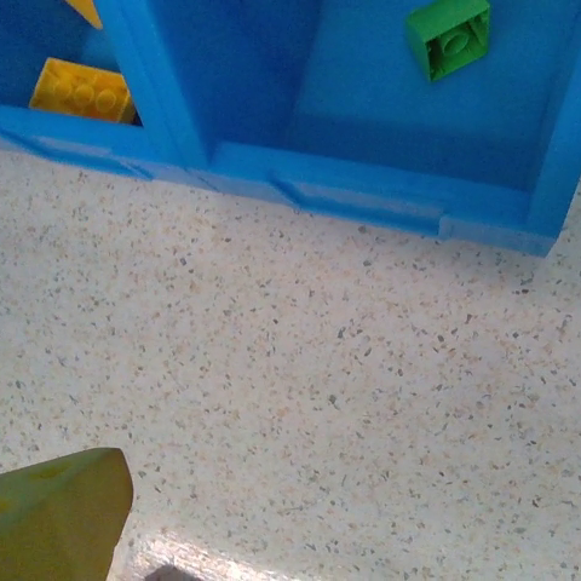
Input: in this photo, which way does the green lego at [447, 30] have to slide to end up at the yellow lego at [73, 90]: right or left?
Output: left
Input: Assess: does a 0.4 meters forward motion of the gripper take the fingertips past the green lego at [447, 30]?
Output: yes
